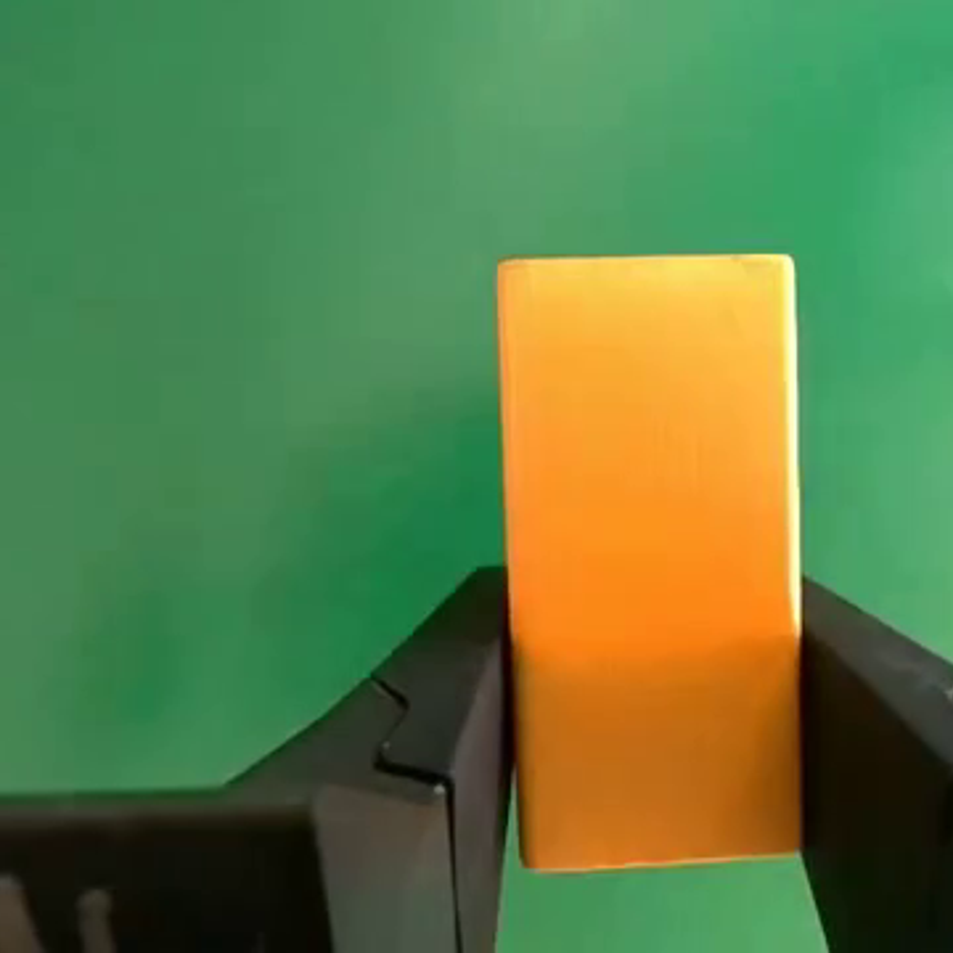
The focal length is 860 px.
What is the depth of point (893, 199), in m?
0.153
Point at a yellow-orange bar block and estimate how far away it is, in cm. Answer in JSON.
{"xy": [644, 340], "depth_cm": 8.3}
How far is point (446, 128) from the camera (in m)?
0.136
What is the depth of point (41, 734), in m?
0.121
